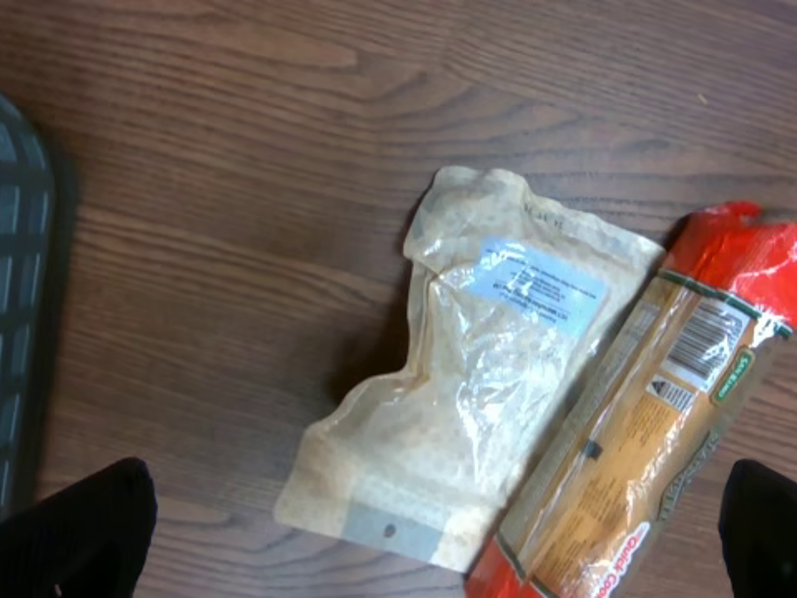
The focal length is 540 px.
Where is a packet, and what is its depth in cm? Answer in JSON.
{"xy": [532, 273], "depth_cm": 28.6}
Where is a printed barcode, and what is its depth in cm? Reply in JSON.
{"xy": [698, 357], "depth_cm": 27.1}
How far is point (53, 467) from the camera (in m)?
0.330
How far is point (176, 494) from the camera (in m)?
0.333
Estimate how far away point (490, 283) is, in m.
0.284
